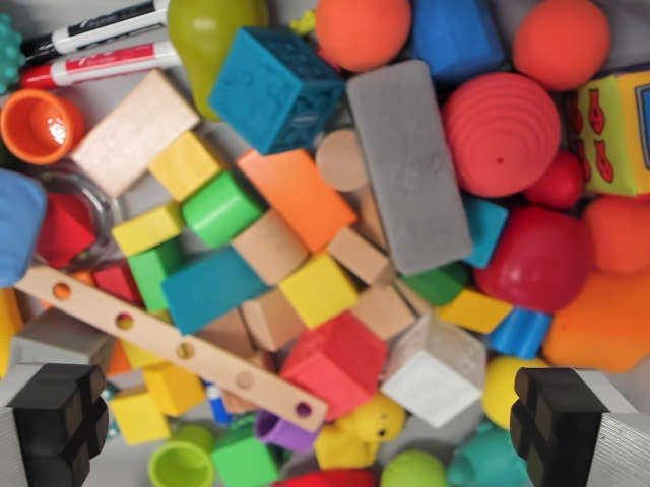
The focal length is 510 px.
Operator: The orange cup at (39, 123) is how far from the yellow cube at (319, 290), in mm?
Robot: I get 242mm.
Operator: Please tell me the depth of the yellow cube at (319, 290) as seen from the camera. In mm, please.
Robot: Looks like 384mm.
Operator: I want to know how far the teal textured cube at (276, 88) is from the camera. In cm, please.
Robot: It's 30.6cm away.
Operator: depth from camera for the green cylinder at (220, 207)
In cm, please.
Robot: Estimated at 37.1cm.
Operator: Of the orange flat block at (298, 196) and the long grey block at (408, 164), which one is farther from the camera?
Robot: Looks like the orange flat block.
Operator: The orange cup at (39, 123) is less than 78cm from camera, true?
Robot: Yes
